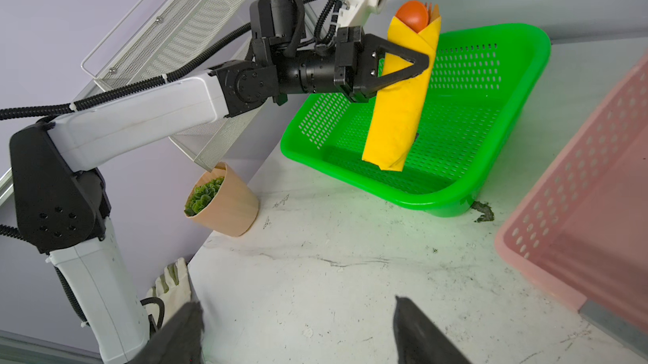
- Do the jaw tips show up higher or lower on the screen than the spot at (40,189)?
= lower
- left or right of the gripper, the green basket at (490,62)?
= right
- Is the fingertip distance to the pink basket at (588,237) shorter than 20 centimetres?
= no
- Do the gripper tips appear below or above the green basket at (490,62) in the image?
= below
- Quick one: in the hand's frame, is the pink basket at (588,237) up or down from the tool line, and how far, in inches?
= down: 3.6
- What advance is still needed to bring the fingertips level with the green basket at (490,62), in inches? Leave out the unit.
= 12.7
